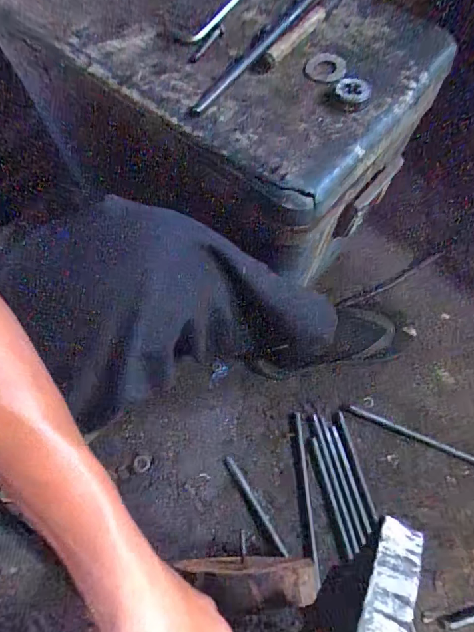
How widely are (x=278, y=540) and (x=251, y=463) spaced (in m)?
0.115

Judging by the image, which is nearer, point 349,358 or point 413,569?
point 413,569

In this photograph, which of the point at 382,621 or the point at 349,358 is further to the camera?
the point at 349,358

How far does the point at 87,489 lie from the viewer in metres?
0.230

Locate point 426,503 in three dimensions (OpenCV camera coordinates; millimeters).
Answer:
(291, 289, 636)

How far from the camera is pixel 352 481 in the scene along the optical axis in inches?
25.53

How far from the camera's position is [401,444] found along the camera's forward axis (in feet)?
2.166

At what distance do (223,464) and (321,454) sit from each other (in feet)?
0.513

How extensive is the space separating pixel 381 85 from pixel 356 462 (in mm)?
523

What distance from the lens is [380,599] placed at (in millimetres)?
306

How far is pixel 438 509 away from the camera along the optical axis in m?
0.634

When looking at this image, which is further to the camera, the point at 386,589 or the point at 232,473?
the point at 232,473

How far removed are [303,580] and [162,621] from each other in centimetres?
28.6

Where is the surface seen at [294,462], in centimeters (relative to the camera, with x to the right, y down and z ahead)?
(9.1, 23.2, 65.6)

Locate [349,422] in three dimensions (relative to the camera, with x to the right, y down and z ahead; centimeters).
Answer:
(18.0, 17.0, 66.5)

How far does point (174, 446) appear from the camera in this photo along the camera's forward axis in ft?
2.102

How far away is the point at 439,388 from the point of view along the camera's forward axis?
2.260 ft

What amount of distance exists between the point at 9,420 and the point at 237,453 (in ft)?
1.542

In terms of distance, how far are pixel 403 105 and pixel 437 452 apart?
51.7cm

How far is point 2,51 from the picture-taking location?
29.0 cm

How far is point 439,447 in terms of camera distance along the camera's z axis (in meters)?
0.664

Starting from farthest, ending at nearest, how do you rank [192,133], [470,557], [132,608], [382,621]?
[470,557], [192,133], [382,621], [132,608]

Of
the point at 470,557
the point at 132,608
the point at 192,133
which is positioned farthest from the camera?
the point at 470,557
